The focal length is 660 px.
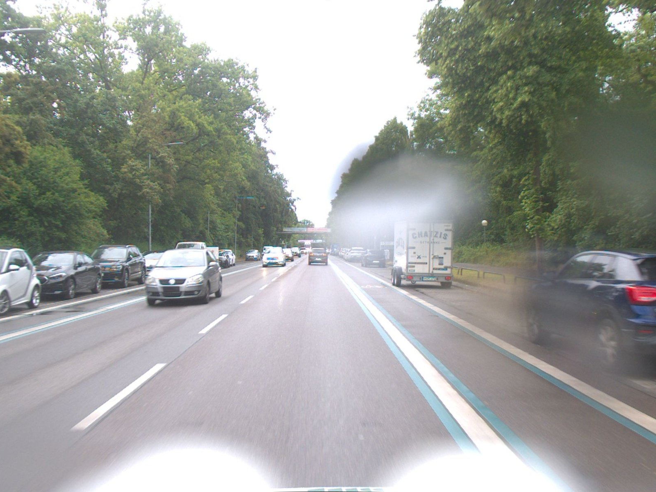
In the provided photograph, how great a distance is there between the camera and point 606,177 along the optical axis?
95.2 feet

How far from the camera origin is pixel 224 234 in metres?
75.4

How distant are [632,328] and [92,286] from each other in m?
19.2

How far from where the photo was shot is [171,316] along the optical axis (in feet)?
46.9

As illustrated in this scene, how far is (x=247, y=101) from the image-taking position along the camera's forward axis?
173 feet

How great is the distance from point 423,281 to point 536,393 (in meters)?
18.5

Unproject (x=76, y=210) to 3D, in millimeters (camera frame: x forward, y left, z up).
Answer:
(28151, 10690, 1442)

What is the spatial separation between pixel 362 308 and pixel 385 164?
40.9 meters

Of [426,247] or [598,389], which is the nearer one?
[598,389]

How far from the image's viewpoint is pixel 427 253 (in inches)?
1005

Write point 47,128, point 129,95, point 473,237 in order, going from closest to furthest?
point 47,128, point 129,95, point 473,237

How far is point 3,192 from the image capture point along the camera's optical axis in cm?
2215

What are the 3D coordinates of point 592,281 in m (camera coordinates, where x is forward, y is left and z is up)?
(9.23, -3.68, -0.47)

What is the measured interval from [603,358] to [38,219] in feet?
80.3

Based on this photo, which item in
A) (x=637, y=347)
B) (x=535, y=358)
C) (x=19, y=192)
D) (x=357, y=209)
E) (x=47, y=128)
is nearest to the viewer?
(x=637, y=347)

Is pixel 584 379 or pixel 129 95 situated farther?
pixel 129 95

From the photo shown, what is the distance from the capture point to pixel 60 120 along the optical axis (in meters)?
37.0

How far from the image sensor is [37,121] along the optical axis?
96.1 ft

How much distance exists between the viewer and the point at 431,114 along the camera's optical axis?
4367cm

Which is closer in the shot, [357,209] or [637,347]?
[637,347]

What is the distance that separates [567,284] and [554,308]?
579 mm

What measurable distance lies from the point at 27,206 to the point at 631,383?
25173 millimetres

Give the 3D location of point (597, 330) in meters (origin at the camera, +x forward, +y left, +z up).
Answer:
(8.73, -3.54, -1.05)
